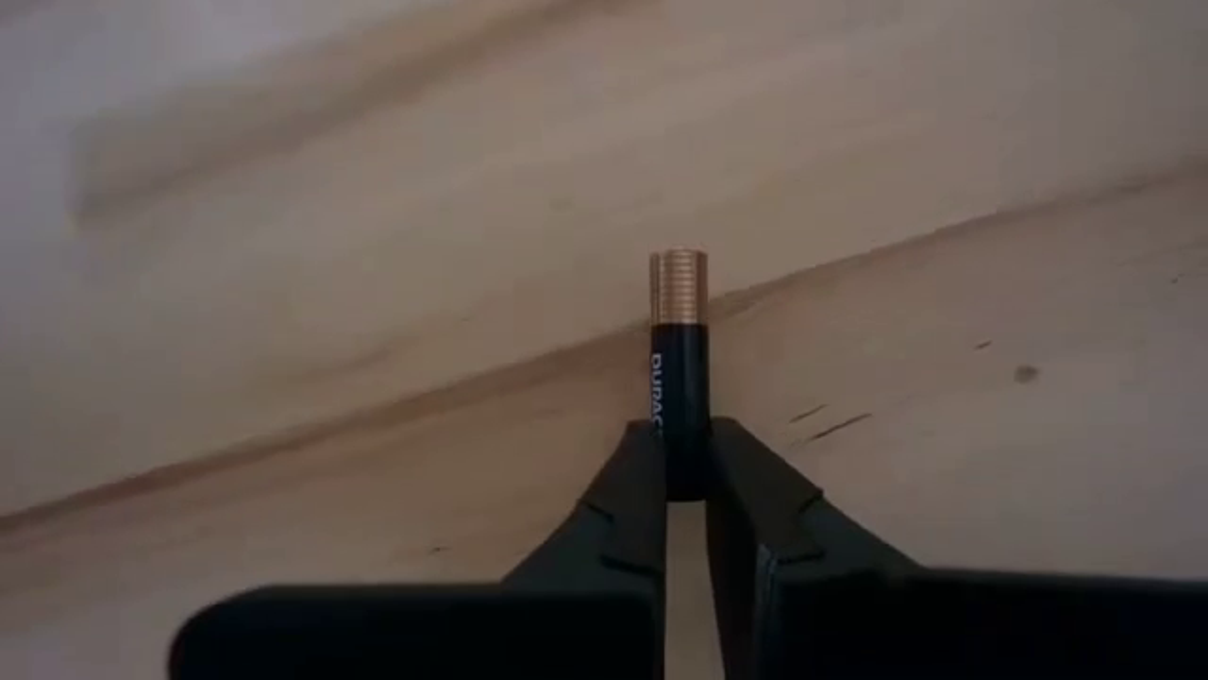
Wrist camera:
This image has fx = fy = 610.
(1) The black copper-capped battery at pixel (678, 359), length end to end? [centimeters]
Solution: ~4.3 centimeters
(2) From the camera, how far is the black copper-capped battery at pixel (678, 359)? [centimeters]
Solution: ~10.4 centimeters
